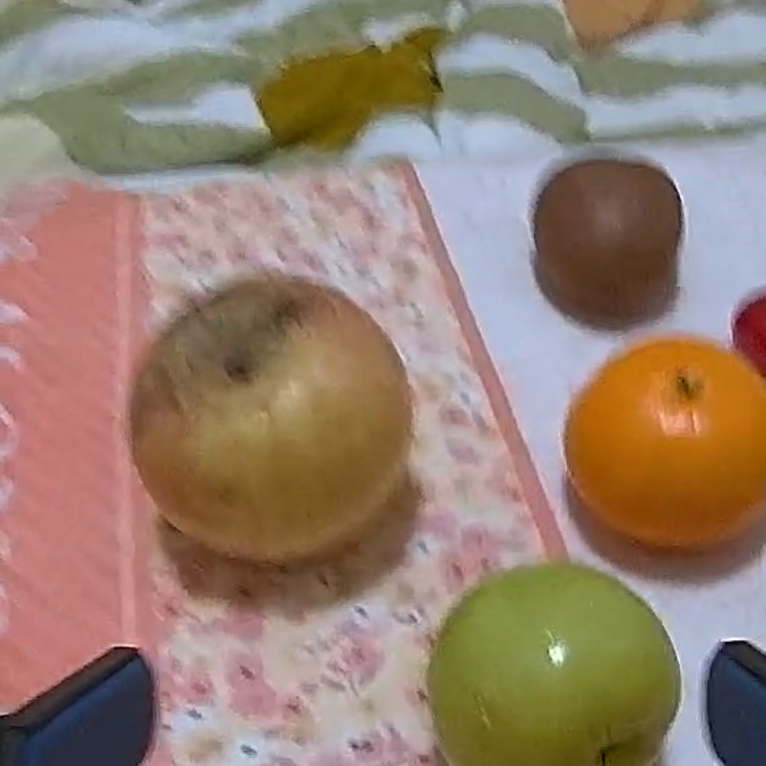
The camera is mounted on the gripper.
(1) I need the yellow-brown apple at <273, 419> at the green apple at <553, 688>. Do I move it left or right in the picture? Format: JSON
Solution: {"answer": "right"}
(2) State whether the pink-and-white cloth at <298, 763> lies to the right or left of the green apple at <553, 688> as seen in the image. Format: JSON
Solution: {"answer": "left"}
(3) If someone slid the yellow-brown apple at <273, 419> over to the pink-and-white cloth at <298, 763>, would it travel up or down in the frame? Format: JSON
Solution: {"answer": "down"}
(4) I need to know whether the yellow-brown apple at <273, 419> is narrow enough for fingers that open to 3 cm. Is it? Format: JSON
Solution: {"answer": false}
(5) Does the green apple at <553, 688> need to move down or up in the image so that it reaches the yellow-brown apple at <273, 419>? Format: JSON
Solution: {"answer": "up"}
